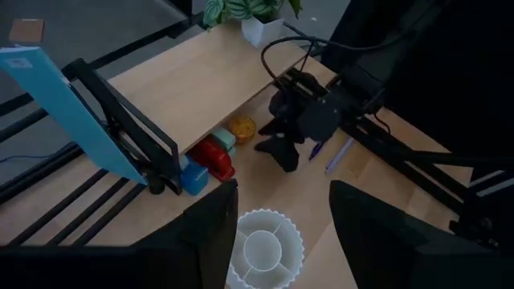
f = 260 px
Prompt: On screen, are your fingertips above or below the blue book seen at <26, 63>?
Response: below

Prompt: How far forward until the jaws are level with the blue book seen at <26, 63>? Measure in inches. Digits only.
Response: 8

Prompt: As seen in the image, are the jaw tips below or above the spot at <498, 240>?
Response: above

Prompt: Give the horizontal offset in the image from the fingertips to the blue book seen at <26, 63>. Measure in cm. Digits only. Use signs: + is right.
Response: -28

